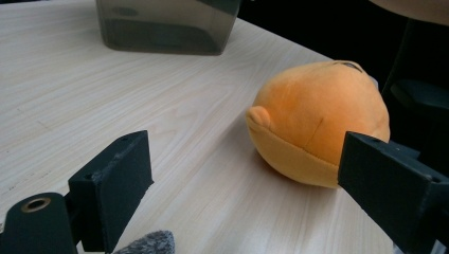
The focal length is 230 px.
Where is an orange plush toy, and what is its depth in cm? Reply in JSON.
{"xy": [319, 102], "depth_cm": 18.1}
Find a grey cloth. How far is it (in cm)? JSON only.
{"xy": [156, 243], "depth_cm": 14.4}
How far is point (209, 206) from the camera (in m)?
0.193
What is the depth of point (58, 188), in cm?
17.3
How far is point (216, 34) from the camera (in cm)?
37.4
